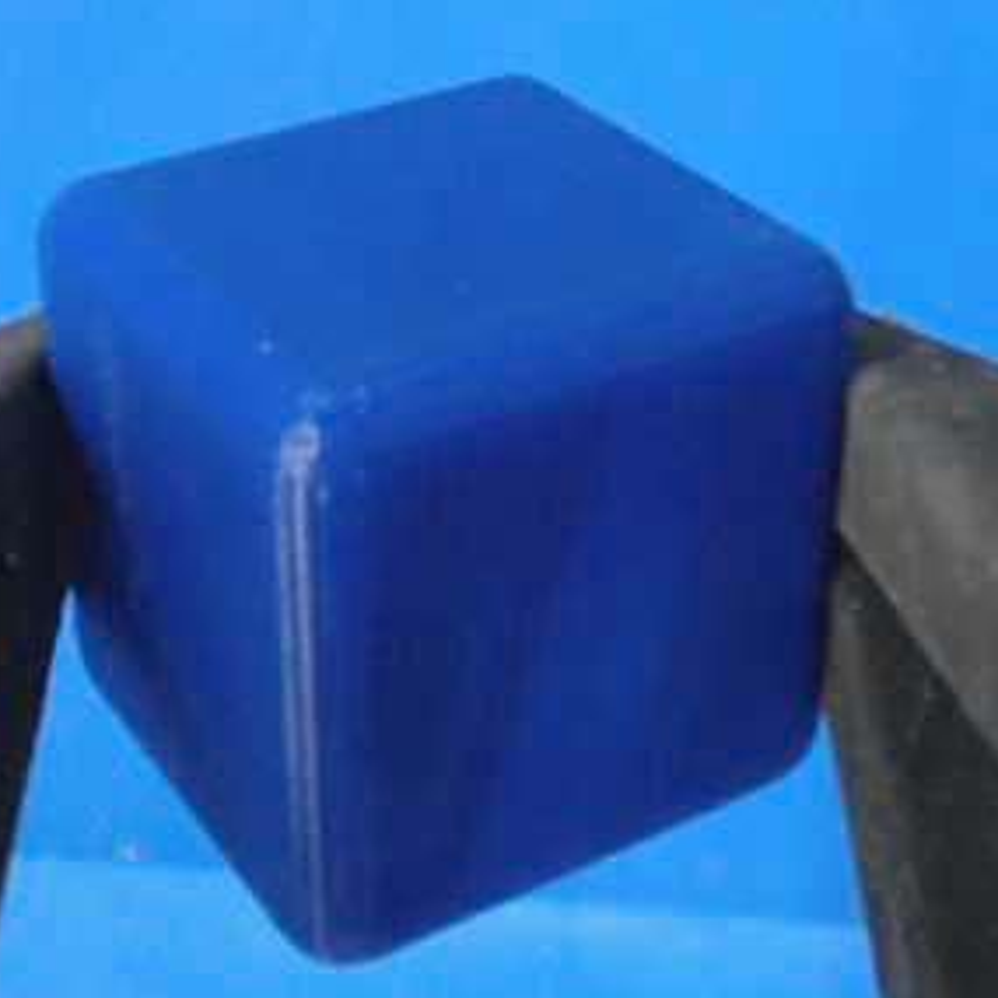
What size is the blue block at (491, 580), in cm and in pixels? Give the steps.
Real size ≈ 5.4 cm
Edge pixels: (376, 108), (562, 870)
Size in pixels = √((562 − 376)² + (870 − 108)²) = 784 px
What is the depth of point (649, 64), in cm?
30.9
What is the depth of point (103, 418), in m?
0.14
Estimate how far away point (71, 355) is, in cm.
14.3
